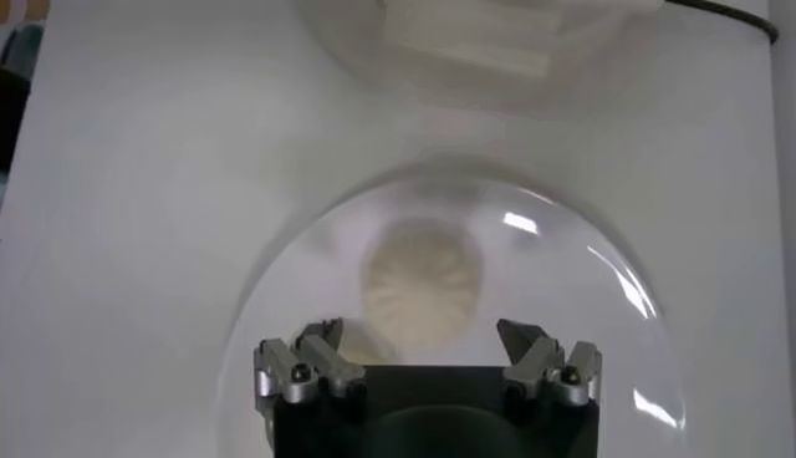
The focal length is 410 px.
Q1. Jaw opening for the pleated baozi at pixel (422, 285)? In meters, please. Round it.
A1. roughly 0.09 meters

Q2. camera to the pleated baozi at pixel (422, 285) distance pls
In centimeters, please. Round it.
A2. roughly 30 centimeters

